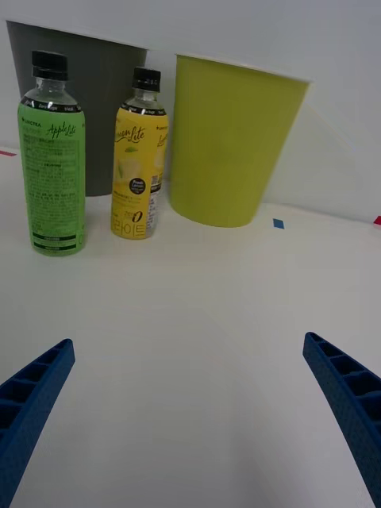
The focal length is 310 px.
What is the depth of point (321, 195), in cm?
63.7
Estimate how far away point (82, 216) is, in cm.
37.0
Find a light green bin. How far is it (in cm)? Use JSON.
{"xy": [230, 139], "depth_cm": 43.1}
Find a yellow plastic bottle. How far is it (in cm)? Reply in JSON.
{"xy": [140, 163], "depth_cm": 37.4}
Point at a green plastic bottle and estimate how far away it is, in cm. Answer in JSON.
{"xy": [51, 159], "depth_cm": 30.7}
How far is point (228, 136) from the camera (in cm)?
42.9
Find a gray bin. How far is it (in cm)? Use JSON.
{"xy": [98, 120], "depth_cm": 46.1}
